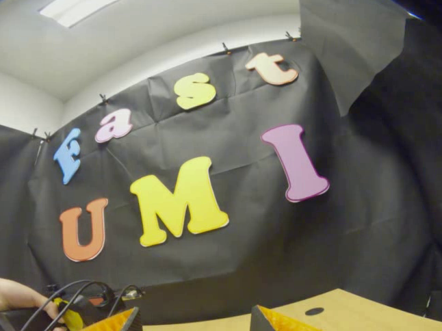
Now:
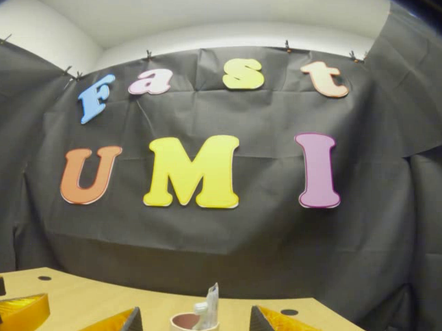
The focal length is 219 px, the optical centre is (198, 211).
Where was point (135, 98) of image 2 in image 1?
[104, 146]
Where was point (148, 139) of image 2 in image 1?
[128, 183]
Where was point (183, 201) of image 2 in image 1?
[177, 233]
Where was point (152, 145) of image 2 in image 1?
[132, 188]
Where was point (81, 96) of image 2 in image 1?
[55, 156]
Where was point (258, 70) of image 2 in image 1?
[207, 81]
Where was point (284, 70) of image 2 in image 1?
[231, 73]
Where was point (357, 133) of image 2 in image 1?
[321, 111]
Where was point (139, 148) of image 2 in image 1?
[122, 194]
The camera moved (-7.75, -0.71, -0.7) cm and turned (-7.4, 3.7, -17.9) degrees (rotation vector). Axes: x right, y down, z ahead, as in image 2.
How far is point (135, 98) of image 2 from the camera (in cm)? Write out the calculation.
Match in image 1: (104, 146)
Lens distortion: too large to triangulate
Depth by eye ~ 94.8 cm
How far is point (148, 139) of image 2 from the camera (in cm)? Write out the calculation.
Match in image 1: (128, 183)
Lens distortion: too large to triangulate
Depth by eye ~ 88.4 cm
